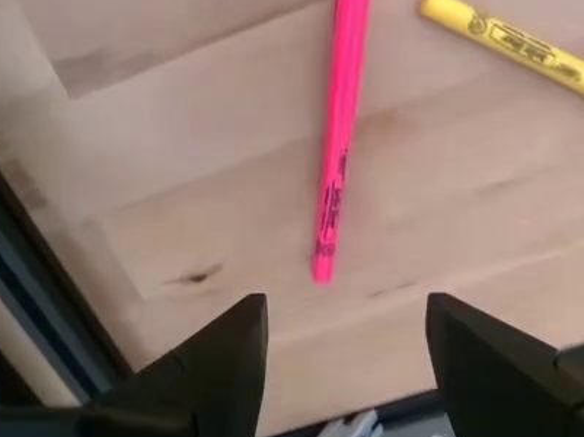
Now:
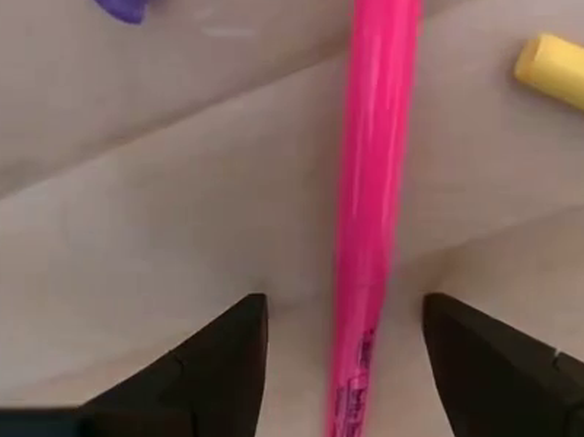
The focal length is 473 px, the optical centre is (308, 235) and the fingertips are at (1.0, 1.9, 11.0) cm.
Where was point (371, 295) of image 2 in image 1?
[348, 124]
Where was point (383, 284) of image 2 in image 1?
[350, 125]
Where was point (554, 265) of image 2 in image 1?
[442, 121]
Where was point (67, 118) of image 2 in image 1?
[178, 28]
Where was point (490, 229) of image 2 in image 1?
[409, 97]
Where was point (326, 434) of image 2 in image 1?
[315, 222]
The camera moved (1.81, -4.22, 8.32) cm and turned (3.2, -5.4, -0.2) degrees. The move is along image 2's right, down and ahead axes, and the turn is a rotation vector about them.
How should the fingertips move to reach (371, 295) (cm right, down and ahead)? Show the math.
In image 1: (348, 124)
Lens distortion: small
Without the rotation = (348, 124) rotated by (-3.2, 5.4, 0.2) degrees = (393, 151)
Disparity in y = 151 - 295 = -144 px
Pixels from centre = 151 - 235 = -84 px
Depth = (focal length · move down - pixels from centre · move ahead) / disparity = (473 · (-4.22) - (-84) · 8.32) / (-144) = (-1996.06 - (-698.88)) / (-144) = -1297.18 / (-144) = 9.0 cm
Right of the camera = (x - centre x) · depth / focal length = (371 - 308) · 9.0 / 473 = 1.2 cm
Down from the camera = (y - centre y) · depth / focal length = (295 - 235) · 9.0 / 473 = 1.1 cm
Offset = (right, down, depth) - fingertips = (1.2, 1.1, 9.0) - (1.0, 1.9, 11.0) = (0.2, -0.8, -2.0) cm
Between the fingers? maybe
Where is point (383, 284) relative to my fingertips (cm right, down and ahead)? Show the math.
In image 1: (350, 125)
Lens distortion: small
Without the rotation = (350, 125) rotated by (-3.2, 5.4, 0.2) degrees = (395, 152)
Disparity in y = 152 - 284 = -132 px
Pixels from centre = 152 - 235 = -83 px
Depth = (focal length · move down - pixels from centre · move ahead) / disparity = (473 · (-4.22) - (-83) · 8.32) / (-132) = (-1996.06 - (-690.56)) / (-132) = -1305.5 / (-132) = 9.9 cm
Right of the camera = (x - centre x) · depth / focal length = (383 - 308) · 9.9 / 473 = 1.6 cm
Down from the camera = (y - centre y) · depth / focal length = (284 - 235) · 9.9 / 473 = 1.0 cm
Offset = (right, down, depth) - fingertips = (1.6, 1.0, 9.9) - (1.0, 1.9, 11.0) = (0.6, -0.9, -1.1) cm
Between the fingers? maybe
